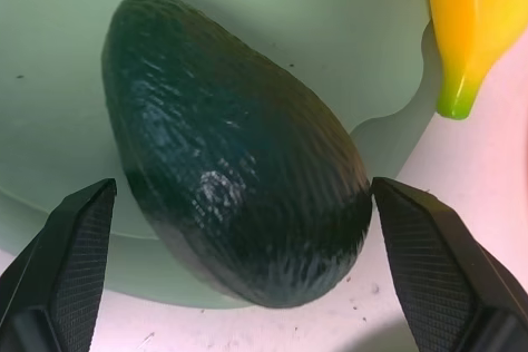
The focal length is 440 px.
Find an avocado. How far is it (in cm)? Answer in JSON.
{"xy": [232, 195], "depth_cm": 9.9}
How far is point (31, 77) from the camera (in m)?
0.139
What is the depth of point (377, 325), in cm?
17.5
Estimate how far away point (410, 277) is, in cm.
10.3
